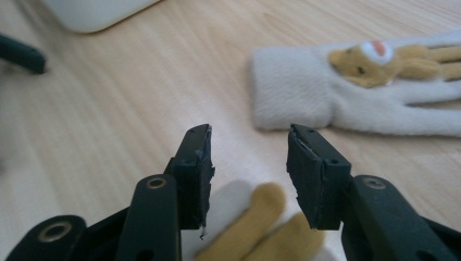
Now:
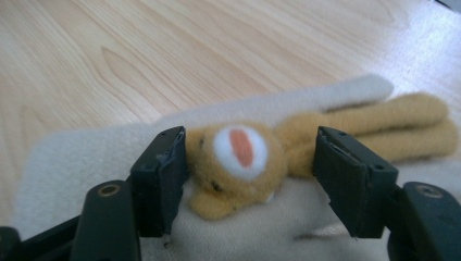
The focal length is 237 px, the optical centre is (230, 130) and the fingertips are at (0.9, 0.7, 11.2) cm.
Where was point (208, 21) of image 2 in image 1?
out of view
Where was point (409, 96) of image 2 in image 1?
out of view
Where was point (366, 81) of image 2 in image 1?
[454, 34]
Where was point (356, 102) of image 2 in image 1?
[446, 45]
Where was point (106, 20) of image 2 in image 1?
out of view
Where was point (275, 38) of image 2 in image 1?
[380, 10]
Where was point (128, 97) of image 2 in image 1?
[286, 40]
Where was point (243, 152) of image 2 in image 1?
[380, 49]
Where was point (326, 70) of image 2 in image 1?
[420, 29]
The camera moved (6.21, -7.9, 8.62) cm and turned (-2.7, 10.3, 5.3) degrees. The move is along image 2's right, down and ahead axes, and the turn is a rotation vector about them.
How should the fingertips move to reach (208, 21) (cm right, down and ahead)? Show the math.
In image 1: out of view, so can't triangulate
Depth by eye: about 16.7 cm
Right of the camera = (x - centre x) * depth / focal length = (208 - 230) * 16.7 / 237 = -1.6 cm
Down from the camera = (y - centre y) * depth / focal length = (21 - 130) * 16.7 / 237 = -7.7 cm
Offset = (right, down, depth) - fingertips = (-1.6, -7.7, 16.7) - (0.9, 0.7, 11.2) = (-2.5, -8.4, 5.5) cm
Between the fingers? no
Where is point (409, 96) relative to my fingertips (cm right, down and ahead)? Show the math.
In image 1: out of view, so can't triangulate
Depth by eye: about 12.2 cm
Right of the camera = (x - centre x) * depth / focal length = (409 - 230) * 12.2 / 237 = 9.2 cm
Down from the camera = (y - centre y) * depth / focal length = (96 - 130) * 12.2 / 237 = -1.8 cm
Offset = (right, down, depth) - fingertips = (9.2, -1.8, 12.2) - (0.9, 0.7, 11.2) = (8.3, -2.5, 1.0) cm
Between the fingers? no
